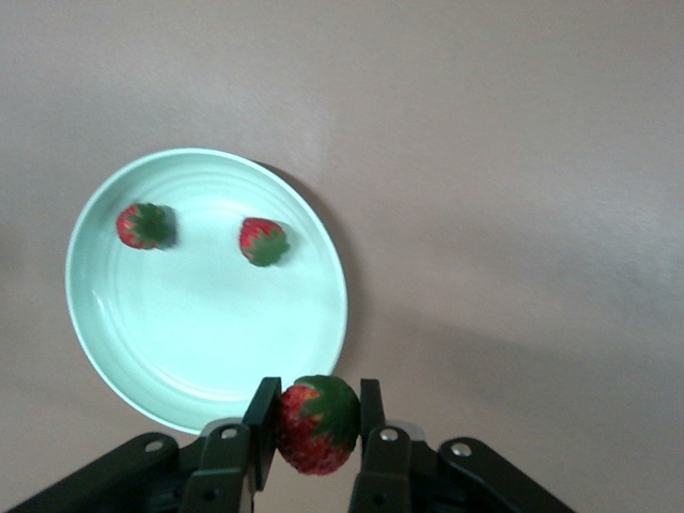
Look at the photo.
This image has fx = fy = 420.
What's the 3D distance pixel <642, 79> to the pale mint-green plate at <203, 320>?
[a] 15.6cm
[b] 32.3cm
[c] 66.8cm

b

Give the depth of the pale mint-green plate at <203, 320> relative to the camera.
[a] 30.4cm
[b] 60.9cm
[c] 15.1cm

a

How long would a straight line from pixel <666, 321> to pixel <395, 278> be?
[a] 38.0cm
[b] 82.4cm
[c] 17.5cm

c

